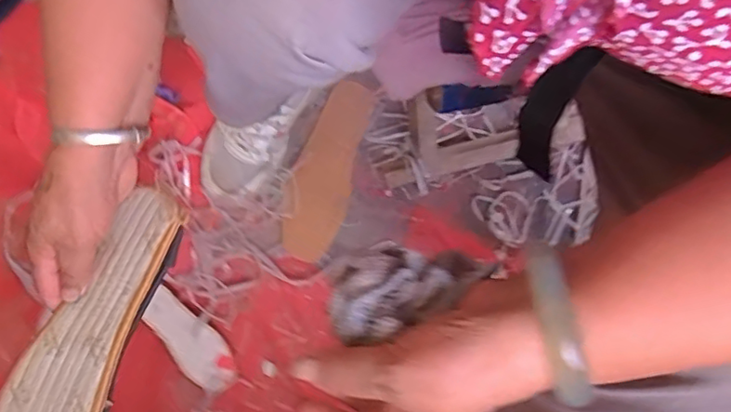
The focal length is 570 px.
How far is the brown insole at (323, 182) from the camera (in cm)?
72.4
